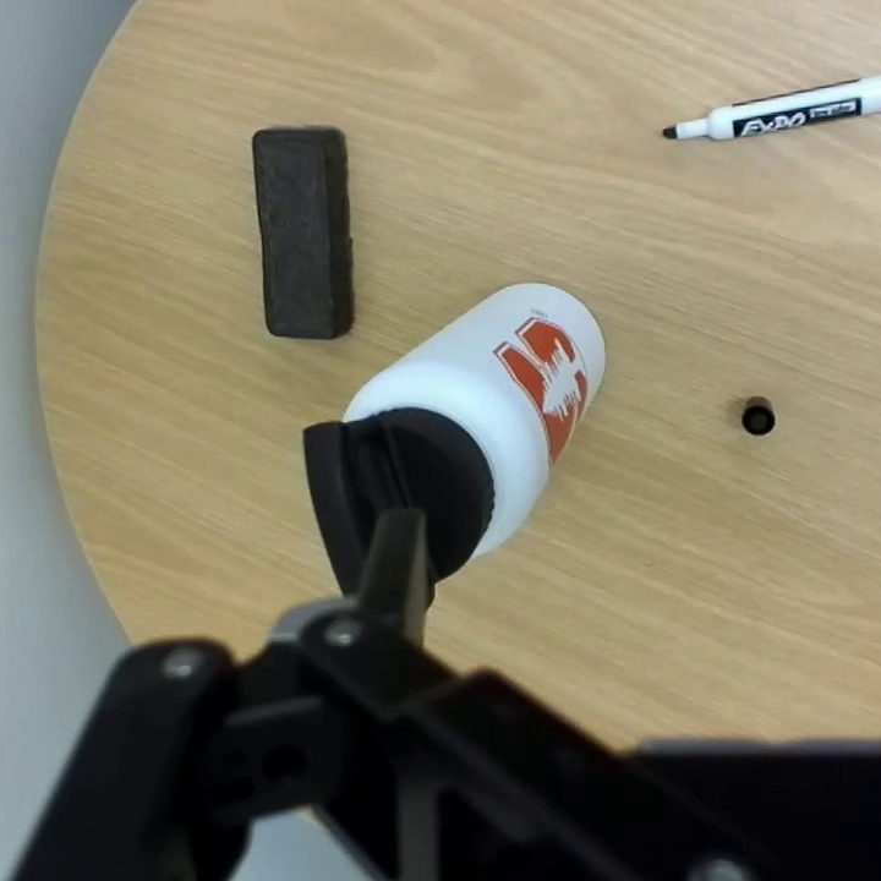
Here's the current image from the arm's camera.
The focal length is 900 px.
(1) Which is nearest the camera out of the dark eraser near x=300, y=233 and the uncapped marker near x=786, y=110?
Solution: The uncapped marker is closer.
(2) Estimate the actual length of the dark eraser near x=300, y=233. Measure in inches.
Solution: Somewhere around 5.0in.
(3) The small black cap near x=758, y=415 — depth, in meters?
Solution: Maybe 0.515m.
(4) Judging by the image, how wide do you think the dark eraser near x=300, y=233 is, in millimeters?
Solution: The dark eraser near x=300, y=233: about 55mm.
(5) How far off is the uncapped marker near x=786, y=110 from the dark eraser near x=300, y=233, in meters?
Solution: Looks like 0.284m.
